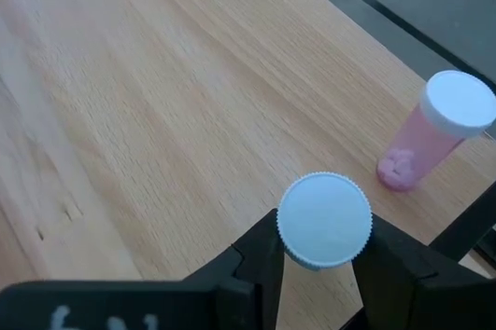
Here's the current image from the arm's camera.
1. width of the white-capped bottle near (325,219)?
The white-capped bottle near (325,219): about 1.0 in.
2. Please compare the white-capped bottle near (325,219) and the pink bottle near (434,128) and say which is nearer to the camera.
the white-capped bottle
